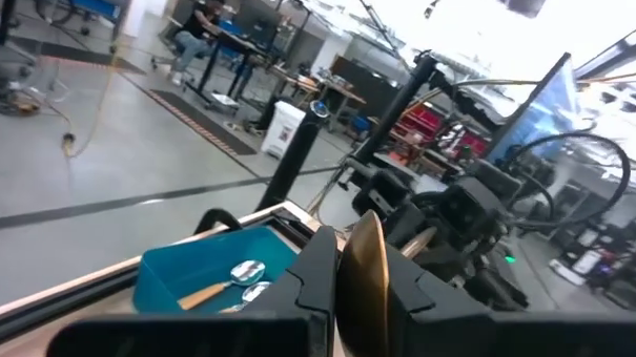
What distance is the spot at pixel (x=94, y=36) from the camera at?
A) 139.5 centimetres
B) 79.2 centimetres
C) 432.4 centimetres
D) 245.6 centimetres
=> C) 432.4 centimetres
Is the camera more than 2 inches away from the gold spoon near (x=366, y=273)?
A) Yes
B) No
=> A) Yes
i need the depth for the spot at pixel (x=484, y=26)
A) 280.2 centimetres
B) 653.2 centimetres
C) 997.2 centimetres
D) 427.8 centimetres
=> D) 427.8 centimetres
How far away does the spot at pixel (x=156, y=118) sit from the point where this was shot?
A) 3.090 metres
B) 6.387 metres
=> A) 3.090 metres
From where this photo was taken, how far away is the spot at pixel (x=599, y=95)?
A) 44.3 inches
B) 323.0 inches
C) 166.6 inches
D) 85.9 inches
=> C) 166.6 inches
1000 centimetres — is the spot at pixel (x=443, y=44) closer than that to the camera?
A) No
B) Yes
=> B) Yes
